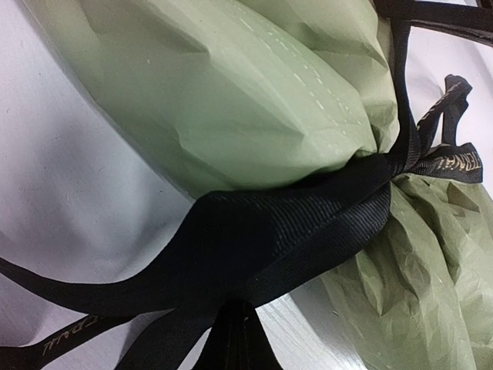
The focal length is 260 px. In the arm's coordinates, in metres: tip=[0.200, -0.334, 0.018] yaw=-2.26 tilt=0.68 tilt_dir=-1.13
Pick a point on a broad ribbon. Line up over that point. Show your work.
Broad ribbon: at (309, 223)
Going straight down, the gripper lands at: (226, 298)
Gap right in the image ≈ 0.006 m
Gap up in the image ≈ 0.036 m
Image right, in the arm's axes = (cos(yaw), sin(yaw)) = (cos(-2.26), sin(-2.26)) = (-0.636, -0.772)
Image up, in the arm's axes = (-sin(yaw), cos(yaw)) = (0.772, -0.636)
Move = gap right × image right + gap up × image up = 0.006 × (-0.636, -0.772) + 0.036 × (0.772, -0.636) = (0.024, -0.028) m
Target = tip + move = (0.200, -0.334) + (0.024, -0.028) = (0.224, -0.362) m
Distance to move = √(0.024² + (-0.028)²) = 0.037 m
Already lined up (within 0.02 m)? 0.037 ≥ 0.02, so no
